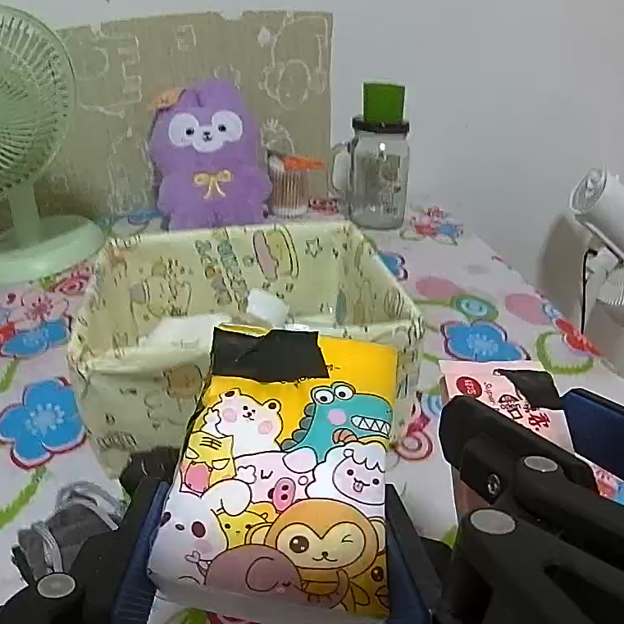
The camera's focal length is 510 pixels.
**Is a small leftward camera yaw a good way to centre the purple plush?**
Yes

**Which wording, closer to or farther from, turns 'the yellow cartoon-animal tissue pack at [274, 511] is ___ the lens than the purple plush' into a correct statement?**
Closer to

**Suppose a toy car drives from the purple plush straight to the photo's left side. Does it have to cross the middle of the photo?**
No

